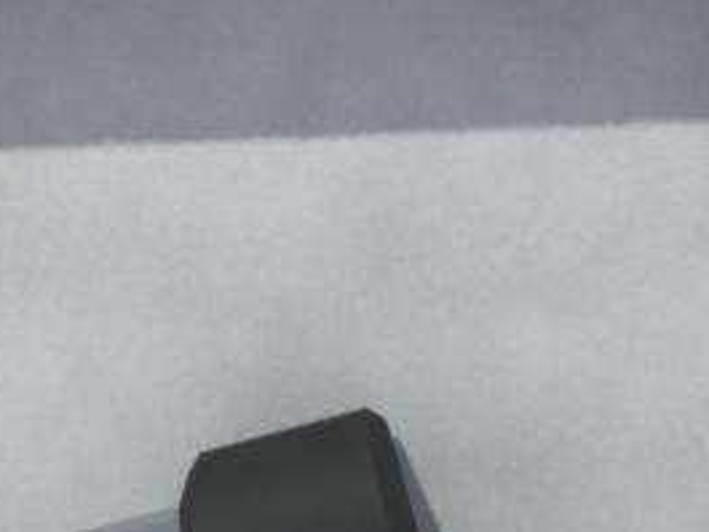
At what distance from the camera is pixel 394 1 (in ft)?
0.557

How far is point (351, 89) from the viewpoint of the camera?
17.2cm

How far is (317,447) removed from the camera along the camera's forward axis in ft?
0.539

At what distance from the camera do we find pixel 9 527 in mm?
183

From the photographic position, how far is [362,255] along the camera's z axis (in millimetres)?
176

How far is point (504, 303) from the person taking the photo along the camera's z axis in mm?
178

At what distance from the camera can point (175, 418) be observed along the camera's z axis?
0.591 feet

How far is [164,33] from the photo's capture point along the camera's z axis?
170 mm
